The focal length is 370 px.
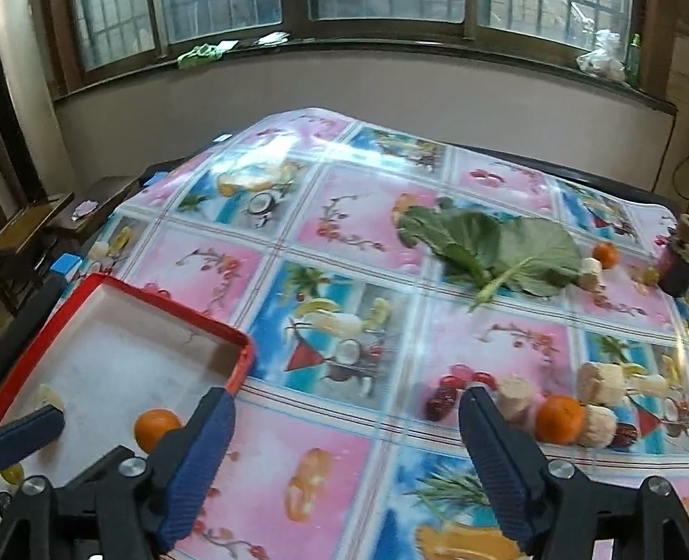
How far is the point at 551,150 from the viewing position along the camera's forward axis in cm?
105.0

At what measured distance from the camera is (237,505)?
0.198 meters

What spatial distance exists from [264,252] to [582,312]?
1.024 feet

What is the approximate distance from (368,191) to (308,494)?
30.6 centimetres

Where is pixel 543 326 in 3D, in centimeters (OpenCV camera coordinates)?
(17.6, 3.9, 29.4)

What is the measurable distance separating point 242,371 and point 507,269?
25.8 cm

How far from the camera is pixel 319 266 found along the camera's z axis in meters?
0.343

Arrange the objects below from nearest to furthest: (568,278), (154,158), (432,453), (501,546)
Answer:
(501,546)
(432,453)
(568,278)
(154,158)

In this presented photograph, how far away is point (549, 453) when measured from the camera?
0.690 feet

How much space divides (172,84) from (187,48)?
185mm

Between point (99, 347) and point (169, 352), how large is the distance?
76 mm

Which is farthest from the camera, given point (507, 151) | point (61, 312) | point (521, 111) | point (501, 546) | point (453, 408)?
point (507, 151)

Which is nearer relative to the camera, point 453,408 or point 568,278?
point 453,408

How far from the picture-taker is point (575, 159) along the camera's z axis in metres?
1.039

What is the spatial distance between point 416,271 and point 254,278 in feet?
0.491

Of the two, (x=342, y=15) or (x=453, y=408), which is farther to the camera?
(x=342, y=15)

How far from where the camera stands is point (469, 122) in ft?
3.552

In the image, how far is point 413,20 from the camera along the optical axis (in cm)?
102.0

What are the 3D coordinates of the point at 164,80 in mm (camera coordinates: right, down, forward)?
(-717, -806, 1212)

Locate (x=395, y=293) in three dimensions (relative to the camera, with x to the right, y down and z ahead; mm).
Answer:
(45, 12, 327)

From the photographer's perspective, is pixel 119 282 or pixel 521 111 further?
pixel 521 111

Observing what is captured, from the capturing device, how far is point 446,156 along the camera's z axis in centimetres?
45.7

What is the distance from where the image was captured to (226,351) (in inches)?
11.05
